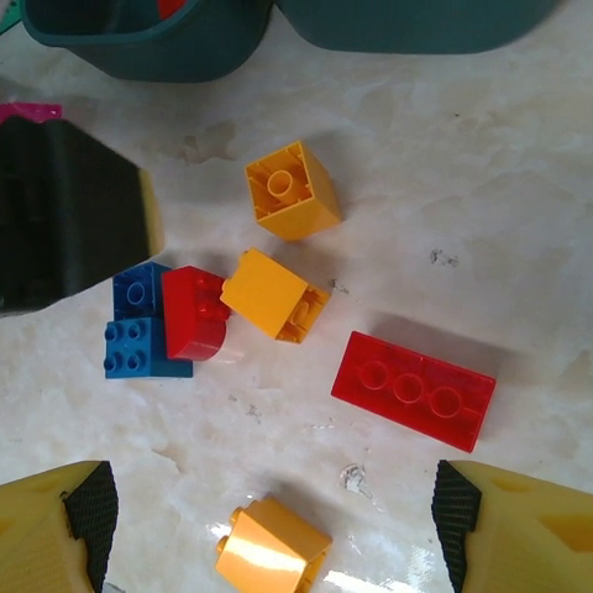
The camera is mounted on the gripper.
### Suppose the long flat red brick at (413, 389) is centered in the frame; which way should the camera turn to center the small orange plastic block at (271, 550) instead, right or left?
Left.

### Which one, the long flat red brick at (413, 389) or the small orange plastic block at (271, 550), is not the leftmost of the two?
The long flat red brick.

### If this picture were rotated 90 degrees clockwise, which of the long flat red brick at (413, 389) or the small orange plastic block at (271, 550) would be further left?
The small orange plastic block.

